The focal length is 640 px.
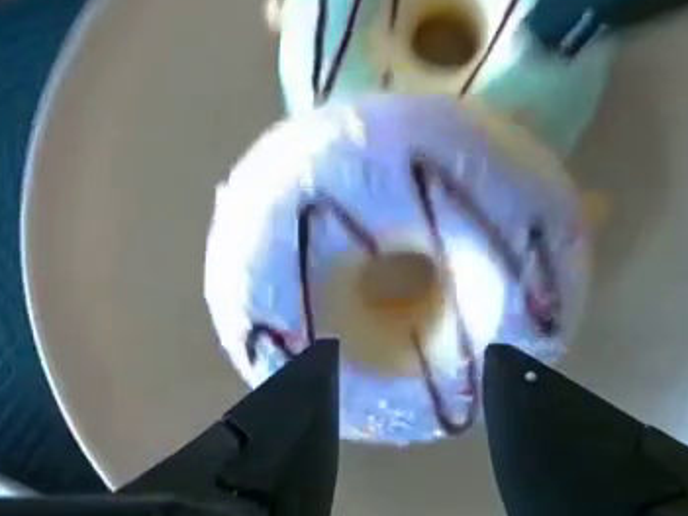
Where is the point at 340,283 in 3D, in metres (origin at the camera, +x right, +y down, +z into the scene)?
(-0.001, 0.005, 0.135)

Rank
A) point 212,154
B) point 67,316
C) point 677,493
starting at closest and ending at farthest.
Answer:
point 677,493
point 67,316
point 212,154

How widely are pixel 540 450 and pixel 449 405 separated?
58 mm

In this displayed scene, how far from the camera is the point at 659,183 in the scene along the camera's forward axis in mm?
172

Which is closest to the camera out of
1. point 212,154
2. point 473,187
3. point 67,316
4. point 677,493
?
point 677,493

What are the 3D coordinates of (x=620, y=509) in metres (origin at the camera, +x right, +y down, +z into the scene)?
(0.029, 0.026, 0.064)

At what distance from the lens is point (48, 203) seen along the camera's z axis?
0.529 feet

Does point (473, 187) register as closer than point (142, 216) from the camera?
Yes

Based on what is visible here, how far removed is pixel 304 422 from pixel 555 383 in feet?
0.12

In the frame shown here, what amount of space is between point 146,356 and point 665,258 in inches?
5.56

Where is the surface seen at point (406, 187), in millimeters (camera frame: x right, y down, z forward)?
(12, -14, 124)

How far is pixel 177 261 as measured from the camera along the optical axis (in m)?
0.18

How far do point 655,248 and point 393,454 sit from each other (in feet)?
0.30

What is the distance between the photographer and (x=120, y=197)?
0.559ft

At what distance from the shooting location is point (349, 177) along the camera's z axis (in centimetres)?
12.5

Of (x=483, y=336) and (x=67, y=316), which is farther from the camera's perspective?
(x=67, y=316)

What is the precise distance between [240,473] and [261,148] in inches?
3.33

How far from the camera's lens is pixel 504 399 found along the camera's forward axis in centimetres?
9.5

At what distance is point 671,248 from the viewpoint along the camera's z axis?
169mm

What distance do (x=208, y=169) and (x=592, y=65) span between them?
0.342 feet

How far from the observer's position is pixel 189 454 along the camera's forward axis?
6.6 centimetres

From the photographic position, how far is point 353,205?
12.7cm
